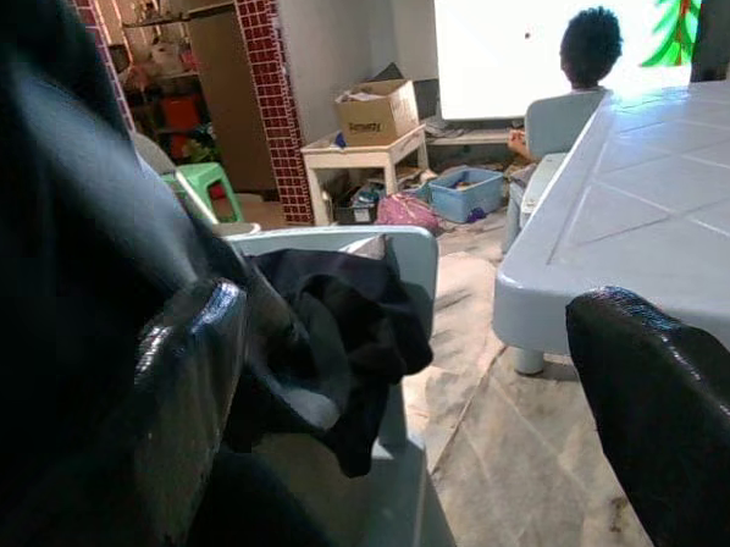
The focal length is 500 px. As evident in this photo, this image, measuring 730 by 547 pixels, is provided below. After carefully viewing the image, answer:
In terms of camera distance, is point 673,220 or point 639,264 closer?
point 639,264

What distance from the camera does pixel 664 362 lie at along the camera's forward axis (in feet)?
0.23

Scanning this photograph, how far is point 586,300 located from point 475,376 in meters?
1.26

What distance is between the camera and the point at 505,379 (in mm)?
1275

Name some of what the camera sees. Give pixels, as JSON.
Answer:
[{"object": "bright screen", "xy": [552, 44]}]

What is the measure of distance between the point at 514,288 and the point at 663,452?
0.21 metres

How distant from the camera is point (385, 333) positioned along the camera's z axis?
483mm

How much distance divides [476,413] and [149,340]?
1197 mm

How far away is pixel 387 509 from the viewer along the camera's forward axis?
667 millimetres

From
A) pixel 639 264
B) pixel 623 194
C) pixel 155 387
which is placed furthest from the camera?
pixel 623 194

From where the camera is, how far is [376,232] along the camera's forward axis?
637 millimetres

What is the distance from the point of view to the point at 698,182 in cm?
39.7

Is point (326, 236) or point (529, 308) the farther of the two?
point (326, 236)

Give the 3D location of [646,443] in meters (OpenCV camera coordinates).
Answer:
(0.044, 0.026, 0.076)

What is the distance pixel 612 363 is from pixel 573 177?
0.41 metres

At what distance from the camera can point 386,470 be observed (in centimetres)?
72.8

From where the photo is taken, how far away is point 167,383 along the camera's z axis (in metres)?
0.07

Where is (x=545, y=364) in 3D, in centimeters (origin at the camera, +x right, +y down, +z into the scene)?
(47.5, 24.0, 129.9)
